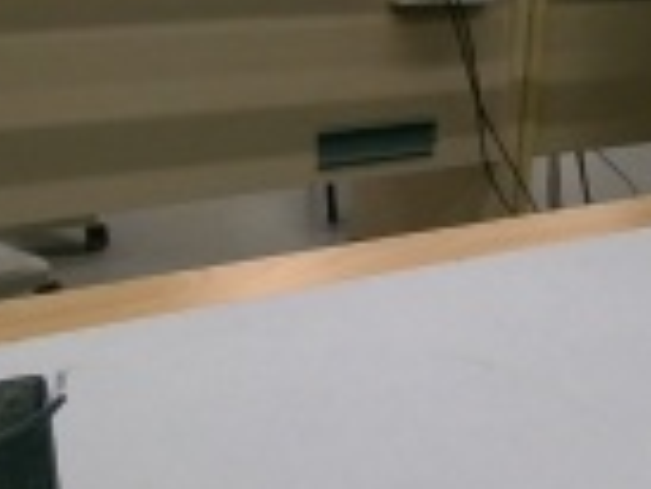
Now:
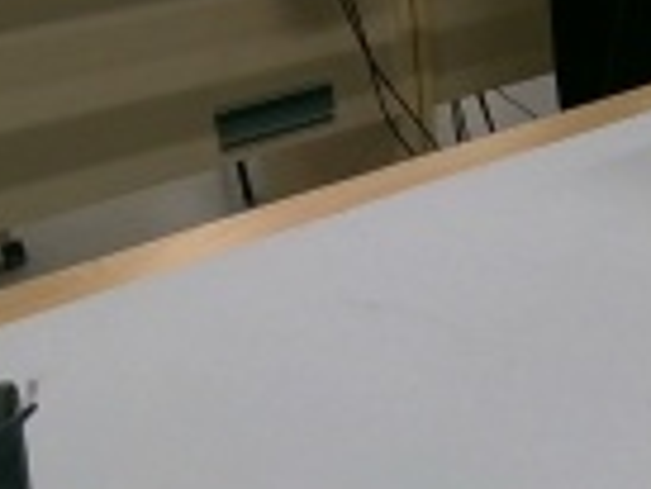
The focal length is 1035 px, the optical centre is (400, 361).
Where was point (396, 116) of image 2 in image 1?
[494, 162]
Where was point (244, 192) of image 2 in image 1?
[329, 214]
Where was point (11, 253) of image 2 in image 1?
[94, 237]
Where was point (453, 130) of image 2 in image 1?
[547, 184]
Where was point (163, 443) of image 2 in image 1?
[258, 474]
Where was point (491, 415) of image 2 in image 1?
out of view
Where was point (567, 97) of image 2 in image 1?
out of view
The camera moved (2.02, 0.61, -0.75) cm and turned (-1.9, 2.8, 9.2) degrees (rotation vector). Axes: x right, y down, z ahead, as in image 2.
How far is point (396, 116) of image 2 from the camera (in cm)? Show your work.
Match in image 1: (494, 162)
Lens distortion: small
Corrected for the turn = (494, 162) rotated by (1.9, -2.8, -9.2) degrees = (408, 118)
Shift in x = 408 - 396 = 12 px
Pixels from centre = 408 - 400 = 8 px
Depth = (focal length * move right - pixels from centre * move ahead) / shift = (1035 * 2.02 - 8 * (-0.75)) / 12 = (2090.7 - (-6)) / 12 = 2096.7 / 12 = 174.7 cm
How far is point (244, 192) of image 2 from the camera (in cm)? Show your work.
Match in image 1: (329, 214)
Lens distortion: small
Corrected for the turn = (329, 214) rotated by (1.9, -2.8, -9.2) degrees = (252, 196)
Shift in x = 252 - 244 = 8 px, too small to triangulate
Depth ≈ 236.1 cm
